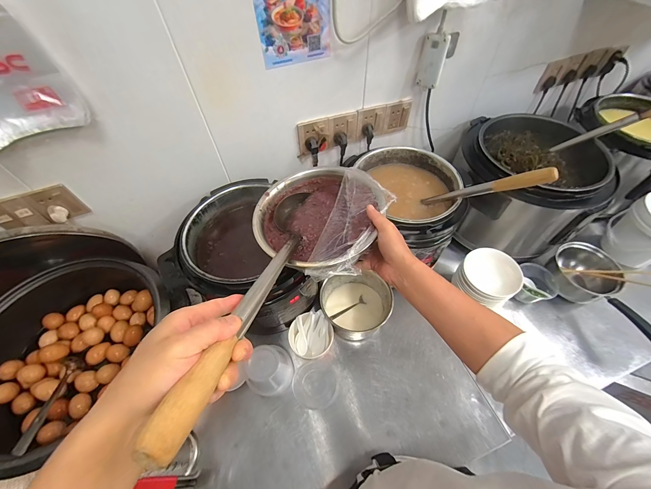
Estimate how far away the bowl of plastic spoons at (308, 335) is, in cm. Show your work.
Opposite edges: (311, 310), (311, 360)
Physical span ~ 13.4 cm
Span in pixels = 360 - 310 = 50 px
Focal length ~ 280 px
Distance from the camera = focal length * physical span / span in pixels = 280 * 13.4 / 50 = 75.0 cm
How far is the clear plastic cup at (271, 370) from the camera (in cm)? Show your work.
Opposite edges: (268, 344), (268, 396)
Physical span ~ 12.8 cm
Span in pixels = 396 - 344 = 52 px
Distance from the camera = focal length * physical span / span in pixels = 280 * 12.8 / 52 = 68.9 cm
